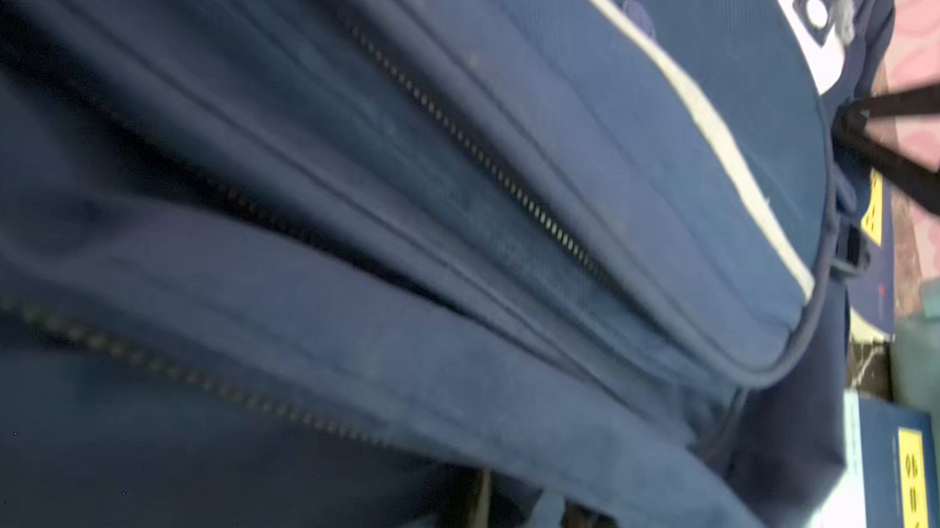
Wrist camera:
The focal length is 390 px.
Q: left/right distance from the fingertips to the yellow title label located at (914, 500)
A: 0.306 metres right
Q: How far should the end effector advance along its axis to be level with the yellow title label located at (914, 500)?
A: 0.120 metres
